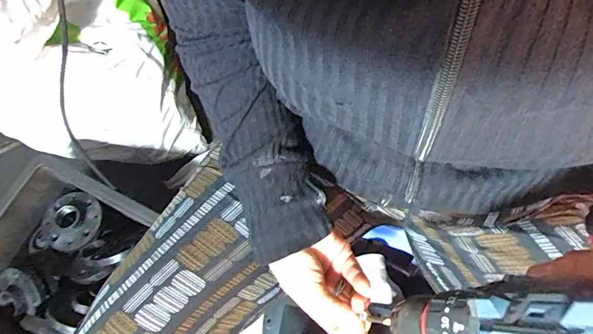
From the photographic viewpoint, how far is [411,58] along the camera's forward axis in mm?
177

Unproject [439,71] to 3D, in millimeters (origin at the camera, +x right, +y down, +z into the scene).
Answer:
(64, -43, 175)

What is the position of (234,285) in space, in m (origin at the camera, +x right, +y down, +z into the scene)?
(-0.062, 0.119, 0.390)

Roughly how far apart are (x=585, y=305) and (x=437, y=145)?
97mm

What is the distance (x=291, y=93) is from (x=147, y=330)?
250 mm

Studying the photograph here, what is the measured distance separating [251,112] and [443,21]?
0.728 ft

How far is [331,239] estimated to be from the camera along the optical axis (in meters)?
0.373

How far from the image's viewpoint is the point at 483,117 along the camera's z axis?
0.190 meters

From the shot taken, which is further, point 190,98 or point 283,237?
point 190,98

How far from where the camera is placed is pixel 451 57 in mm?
168

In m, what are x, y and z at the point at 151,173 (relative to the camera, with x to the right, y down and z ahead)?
(-0.286, 0.013, 0.769)

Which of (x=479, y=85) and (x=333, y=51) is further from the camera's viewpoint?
(x=333, y=51)

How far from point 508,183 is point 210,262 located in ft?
0.888

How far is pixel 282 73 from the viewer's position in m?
0.298

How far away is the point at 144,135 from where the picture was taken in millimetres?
763

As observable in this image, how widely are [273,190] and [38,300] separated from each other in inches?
18.95

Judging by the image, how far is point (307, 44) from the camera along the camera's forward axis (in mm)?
207

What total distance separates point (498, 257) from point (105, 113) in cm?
66.0

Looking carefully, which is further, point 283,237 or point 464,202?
point 283,237

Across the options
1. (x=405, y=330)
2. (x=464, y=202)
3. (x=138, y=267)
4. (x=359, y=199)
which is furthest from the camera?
(x=359, y=199)

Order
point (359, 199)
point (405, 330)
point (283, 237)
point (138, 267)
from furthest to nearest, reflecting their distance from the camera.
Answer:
point (359, 199) > point (138, 267) > point (283, 237) > point (405, 330)

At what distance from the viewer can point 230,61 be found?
1.163 ft

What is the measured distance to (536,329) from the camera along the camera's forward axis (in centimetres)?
17.6
